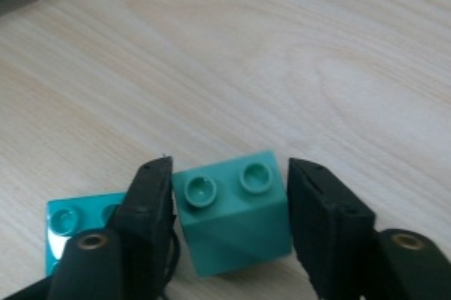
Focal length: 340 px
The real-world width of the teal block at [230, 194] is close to one inch.
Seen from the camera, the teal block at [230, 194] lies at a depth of three inches.
